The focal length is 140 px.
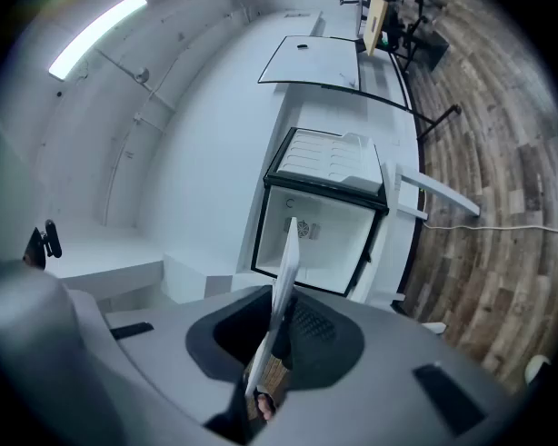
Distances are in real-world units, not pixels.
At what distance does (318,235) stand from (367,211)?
297 millimetres

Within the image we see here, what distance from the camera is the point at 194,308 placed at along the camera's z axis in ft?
0.21

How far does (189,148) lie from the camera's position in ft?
3.85

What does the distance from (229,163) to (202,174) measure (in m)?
0.30

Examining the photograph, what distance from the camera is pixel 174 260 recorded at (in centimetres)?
93.9

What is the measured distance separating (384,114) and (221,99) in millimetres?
1642

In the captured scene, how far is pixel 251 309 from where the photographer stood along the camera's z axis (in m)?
0.08

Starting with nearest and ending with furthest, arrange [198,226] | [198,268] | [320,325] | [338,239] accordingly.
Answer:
[320,325] < [338,239] < [198,268] < [198,226]

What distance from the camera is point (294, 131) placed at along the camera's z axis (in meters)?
0.60

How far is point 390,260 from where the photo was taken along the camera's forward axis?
0.81 m

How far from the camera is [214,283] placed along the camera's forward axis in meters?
0.91

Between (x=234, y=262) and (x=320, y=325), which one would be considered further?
(x=234, y=262)

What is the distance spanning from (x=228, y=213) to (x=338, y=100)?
1424 millimetres

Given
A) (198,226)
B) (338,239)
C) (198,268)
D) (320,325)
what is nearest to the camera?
(320,325)

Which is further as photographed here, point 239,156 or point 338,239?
point 239,156

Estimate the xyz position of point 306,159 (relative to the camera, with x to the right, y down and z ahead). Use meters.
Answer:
(0.110, -0.252, 0.509)

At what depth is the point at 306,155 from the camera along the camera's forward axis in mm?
518

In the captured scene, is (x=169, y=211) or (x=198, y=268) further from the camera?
(x=169, y=211)

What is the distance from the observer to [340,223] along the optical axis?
0.66 m

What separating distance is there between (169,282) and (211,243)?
1.772 feet

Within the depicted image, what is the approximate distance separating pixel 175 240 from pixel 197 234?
1.045 feet

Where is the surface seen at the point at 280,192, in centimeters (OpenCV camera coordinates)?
(0.6, -13.8, 60.1)

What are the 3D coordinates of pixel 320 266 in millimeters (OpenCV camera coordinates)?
(224, 236, 709)
